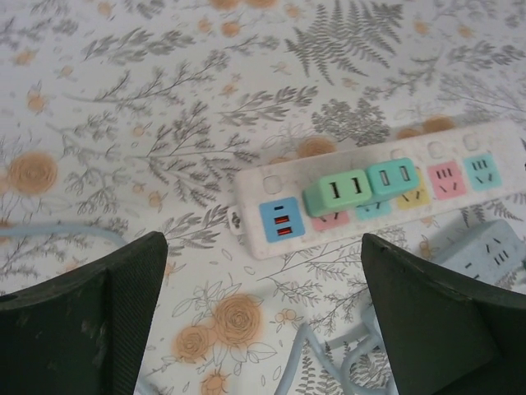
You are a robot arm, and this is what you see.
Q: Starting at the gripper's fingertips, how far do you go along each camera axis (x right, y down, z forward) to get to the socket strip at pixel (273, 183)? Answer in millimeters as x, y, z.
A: 10, -32, 131
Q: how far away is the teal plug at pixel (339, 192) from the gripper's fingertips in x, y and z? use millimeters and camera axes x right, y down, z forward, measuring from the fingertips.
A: 57, -23, 90
